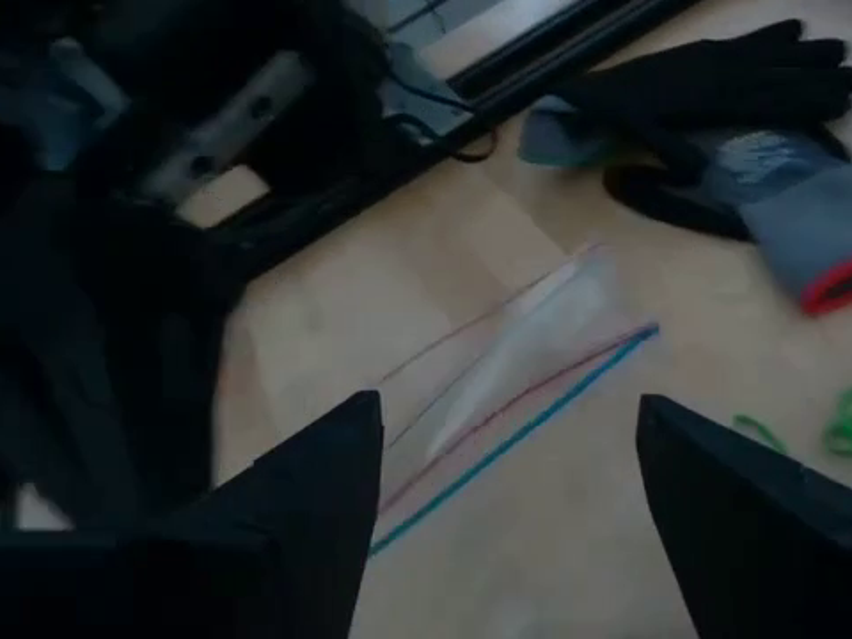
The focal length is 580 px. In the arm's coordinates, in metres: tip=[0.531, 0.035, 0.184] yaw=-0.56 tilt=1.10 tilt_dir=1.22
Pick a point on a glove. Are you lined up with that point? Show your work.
Glove: pixel (767, 78)
Going straight down, the gripper lands at: (641, 628)
Gap right in the image ≈ 0.143 m
Gap up in the image ≈ 0.289 m
Image right, in the arm's axes = (cos(yaw), sin(yaw)) = (cos(-0.56), sin(-0.56)) = (0.847, -0.531)
Image up, in the arm's axes = (-sin(yaw), cos(yaw)) = (0.531, 0.847)
Move = gap right · image right + gap up · image up = 0.143 · (0.847, -0.531) + 0.289 · (0.531, 0.847) = (0.275, 0.169) m
New position = tip + move = (0.531, 0.035) + (0.275, 0.169) = (0.806, 0.204) m
Distance to move = √(0.275² + 0.169²) = 0.323 m
Lined up (within 0.02 m)? 0.323 ≥ 0.02, so no
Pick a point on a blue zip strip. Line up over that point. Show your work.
Blue zip strip: pixel (648, 331)
Going straight down, the gripper lands at: (641, 628)
Gap right in the image ≈ 0.035 m
Gap up in the image ≈ 0.144 m
Image right, in the arm's axes = (cos(yaw), sin(yaw)) = (cos(-0.56), sin(-0.56)) = (0.847, -0.531)
Image up, in the arm's axes = (-sin(yaw), cos(yaw)) = (0.531, 0.847)
Move = gap right · image right + gap up · image up = 0.035 · (0.847, -0.531) + 0.144 · (0.531, 0.847) = (0.106, 0.103) m
New position = tip + move = (0.531, 0.035) + (0.106, 0.103) = (0.637, 0.138) m
Distance to move = √(0.106² + 0.103²) = 0.148 m
Lined up before the move (within 0.02 m)? 0.148 ≥ 0.02, so no
